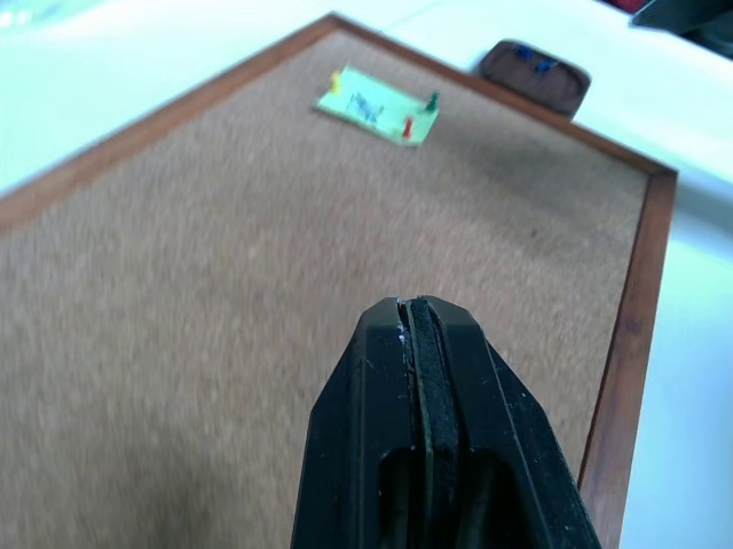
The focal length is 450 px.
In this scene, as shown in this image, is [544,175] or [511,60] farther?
[511,60]

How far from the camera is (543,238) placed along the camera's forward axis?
25.8 centimetres

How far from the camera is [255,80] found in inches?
12.01

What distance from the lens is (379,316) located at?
0.080 meters

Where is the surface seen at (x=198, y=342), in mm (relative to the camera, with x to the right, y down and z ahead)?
(-68, 27, 184)

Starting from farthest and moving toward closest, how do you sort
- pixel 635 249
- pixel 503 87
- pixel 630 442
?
pixel 503 87
pixel 635 249
pixel 630 442

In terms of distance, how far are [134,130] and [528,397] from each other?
10.43 inches

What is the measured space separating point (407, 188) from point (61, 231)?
177 mm

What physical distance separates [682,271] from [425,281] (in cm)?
16.0

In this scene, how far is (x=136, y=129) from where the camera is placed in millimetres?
255

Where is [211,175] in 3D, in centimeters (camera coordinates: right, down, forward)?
(-8.4, -5.5, 24.4)

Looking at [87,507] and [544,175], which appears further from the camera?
[544,175]

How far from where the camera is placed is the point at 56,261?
195mm

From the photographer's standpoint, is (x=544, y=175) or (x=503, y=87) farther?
(x=503, y=87)

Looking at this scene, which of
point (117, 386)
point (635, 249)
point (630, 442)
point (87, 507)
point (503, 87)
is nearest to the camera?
point (87, 507)

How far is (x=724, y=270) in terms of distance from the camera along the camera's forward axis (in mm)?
269

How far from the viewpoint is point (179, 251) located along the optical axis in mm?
210

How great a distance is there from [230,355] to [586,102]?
355 mm

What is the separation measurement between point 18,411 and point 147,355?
0.143 feet

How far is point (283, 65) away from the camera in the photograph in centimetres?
32.3

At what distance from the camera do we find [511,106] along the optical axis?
0.342 metres

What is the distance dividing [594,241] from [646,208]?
5.8cm

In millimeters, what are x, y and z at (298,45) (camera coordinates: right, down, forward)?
(-52, -177, 343)
